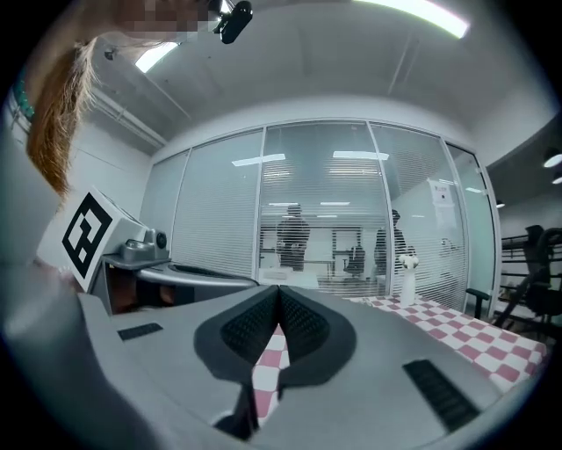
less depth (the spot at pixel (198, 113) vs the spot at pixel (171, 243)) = the spot at pixel (171, 243)
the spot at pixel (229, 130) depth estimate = 4.5 ft
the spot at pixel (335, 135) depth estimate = 3.6 ft
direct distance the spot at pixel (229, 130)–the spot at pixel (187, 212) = 3.6 ft
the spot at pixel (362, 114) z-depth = 3.5 ft
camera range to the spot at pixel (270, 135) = 4.1 ft
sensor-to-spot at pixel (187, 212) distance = 4.2 ft
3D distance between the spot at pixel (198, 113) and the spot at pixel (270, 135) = 5.4 ft
